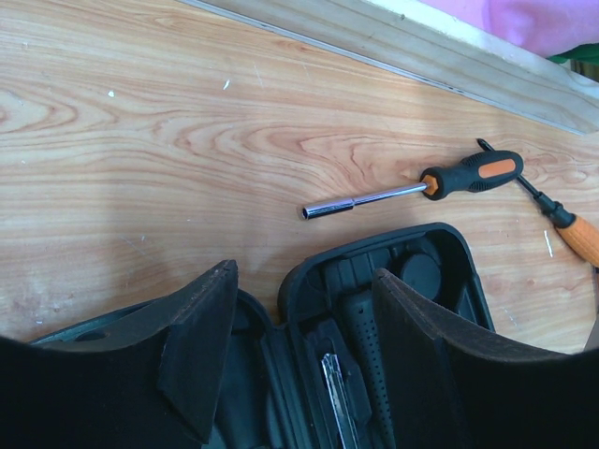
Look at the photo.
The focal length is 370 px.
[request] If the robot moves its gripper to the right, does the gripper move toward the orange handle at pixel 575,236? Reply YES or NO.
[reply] YES
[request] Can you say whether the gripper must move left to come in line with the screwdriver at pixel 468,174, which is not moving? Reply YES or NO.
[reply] NO
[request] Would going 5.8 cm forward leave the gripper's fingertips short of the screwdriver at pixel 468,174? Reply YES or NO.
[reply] YES
